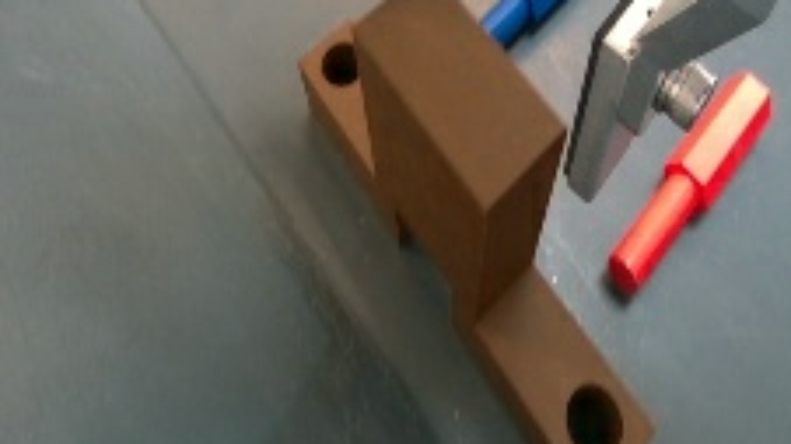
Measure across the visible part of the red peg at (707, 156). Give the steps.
True size ≈ 10.1 cm
Opposite edges: (615, 280), (762, 85)
Apparent size = √((762 − 615)² + (280 − 85)²) = 244 px
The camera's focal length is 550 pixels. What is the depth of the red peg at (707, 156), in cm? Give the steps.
Depth = focal length × true size ÷ apparent size = 550 × 10.1 ÷ 244 = 22.8 cm
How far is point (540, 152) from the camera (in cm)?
14.5
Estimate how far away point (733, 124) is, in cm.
24.3
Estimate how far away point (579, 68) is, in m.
0.28
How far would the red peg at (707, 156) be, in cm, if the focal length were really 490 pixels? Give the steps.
Depth = focal length × true size ÷ apparent size = 490 × 10.1 ÷ 244 = 20.3 cm
